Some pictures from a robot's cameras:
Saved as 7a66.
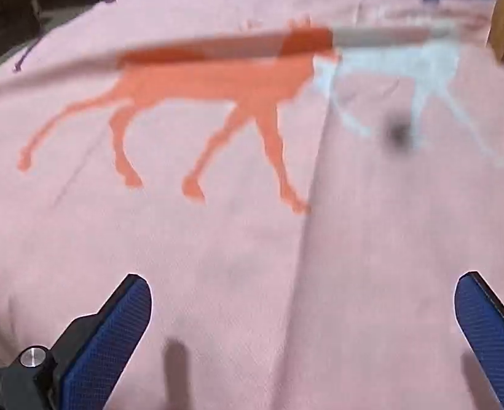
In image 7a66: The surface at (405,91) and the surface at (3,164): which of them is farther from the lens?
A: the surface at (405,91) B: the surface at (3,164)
A
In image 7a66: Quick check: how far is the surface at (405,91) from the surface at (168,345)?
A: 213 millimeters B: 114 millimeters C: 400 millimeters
A
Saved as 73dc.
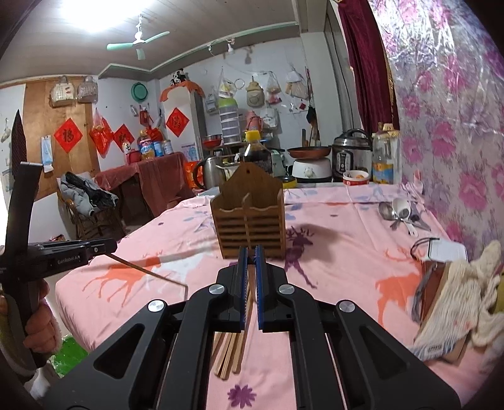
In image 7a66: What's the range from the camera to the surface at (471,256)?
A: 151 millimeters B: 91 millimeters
A
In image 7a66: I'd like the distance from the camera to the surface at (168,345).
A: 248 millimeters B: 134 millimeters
B
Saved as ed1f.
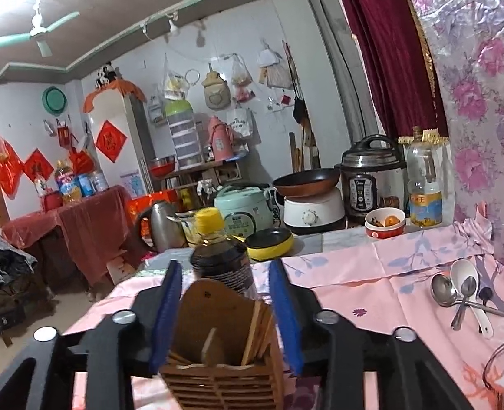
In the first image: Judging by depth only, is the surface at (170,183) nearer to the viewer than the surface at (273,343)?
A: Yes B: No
B
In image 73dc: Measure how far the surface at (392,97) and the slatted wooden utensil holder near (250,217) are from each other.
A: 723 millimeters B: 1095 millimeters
A
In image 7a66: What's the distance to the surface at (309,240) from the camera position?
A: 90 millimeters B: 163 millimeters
B
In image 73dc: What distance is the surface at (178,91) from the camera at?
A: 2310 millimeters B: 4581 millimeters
A
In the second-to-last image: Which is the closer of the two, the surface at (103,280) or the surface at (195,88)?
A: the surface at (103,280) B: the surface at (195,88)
A
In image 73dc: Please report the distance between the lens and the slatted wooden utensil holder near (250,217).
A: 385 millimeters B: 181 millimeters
A
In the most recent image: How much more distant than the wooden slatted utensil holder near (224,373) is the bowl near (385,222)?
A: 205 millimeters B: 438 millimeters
B
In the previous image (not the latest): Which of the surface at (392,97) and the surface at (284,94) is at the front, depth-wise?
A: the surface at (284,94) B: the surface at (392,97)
B
